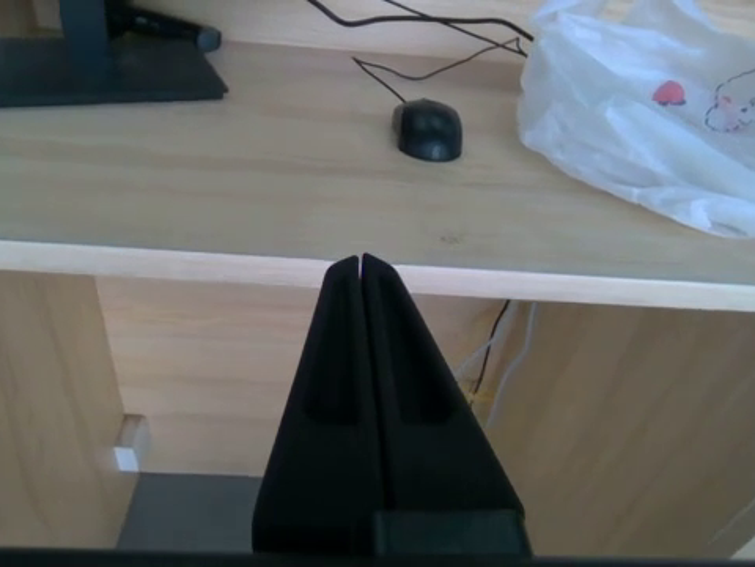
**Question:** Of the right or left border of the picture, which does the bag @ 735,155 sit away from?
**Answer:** left

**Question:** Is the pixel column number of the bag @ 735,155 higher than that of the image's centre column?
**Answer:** yes

